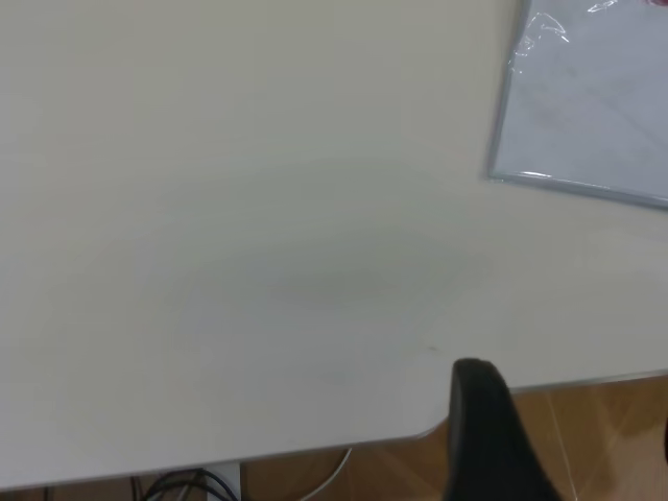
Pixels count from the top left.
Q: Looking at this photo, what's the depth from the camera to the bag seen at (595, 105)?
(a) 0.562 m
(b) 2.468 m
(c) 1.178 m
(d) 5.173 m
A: a
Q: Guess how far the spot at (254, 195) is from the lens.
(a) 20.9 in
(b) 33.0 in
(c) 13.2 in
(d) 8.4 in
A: a
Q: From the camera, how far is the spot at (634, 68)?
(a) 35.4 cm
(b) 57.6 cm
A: b
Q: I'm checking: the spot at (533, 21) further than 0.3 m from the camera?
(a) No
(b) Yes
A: b
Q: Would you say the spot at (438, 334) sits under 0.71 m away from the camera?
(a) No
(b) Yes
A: b
